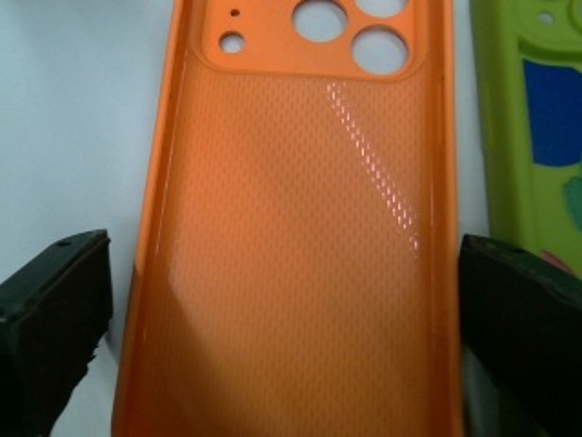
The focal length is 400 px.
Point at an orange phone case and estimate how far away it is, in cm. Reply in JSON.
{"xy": [293, 237], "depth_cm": 8.9}
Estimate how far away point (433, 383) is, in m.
0.080
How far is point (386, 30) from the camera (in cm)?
11.9
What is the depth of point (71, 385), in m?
0.071
